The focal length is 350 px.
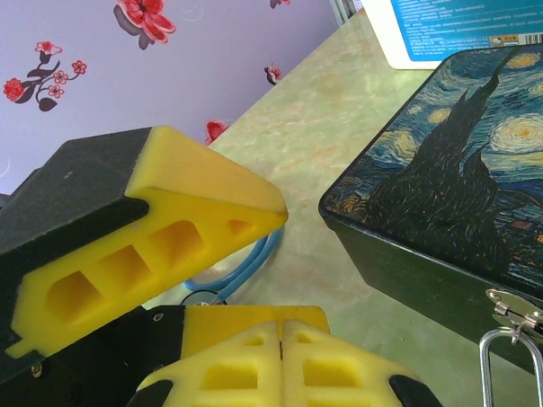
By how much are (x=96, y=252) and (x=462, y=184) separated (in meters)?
0.176

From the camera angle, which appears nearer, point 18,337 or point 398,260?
point 18,337

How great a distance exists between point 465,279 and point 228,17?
64.7 centimetres

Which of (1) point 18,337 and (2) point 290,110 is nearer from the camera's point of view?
(1) point 18,337

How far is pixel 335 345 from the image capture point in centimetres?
7.6

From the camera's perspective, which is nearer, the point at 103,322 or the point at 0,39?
the point at 103,322

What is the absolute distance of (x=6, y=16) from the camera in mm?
477

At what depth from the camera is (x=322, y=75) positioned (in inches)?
22.63

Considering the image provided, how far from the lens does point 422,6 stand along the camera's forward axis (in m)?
0.361

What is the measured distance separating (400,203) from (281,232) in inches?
7.02

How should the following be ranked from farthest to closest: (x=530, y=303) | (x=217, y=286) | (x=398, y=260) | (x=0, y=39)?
(x=0, y=39), (x=217, y=286), (x=398, y=260), (x=530, y=303)

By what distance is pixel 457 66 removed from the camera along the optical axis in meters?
0.254

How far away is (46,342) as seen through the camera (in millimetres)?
71

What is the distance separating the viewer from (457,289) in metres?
0.165

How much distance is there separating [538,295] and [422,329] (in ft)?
0.352

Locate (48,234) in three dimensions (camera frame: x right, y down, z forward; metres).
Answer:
(-0.039, 0.006, 0.062)

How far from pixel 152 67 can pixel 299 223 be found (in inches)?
16.55

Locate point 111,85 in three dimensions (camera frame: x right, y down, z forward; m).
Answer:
(-0.260, -0.192, 0.569)

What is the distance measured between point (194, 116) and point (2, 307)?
63.1 cm

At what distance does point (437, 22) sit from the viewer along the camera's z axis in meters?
0.363

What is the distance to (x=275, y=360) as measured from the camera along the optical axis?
0.229ft

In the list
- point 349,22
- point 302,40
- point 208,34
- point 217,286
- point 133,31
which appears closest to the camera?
point 217,286

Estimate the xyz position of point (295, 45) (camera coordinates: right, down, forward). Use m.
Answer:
(0.051, -0.338, 0.744)
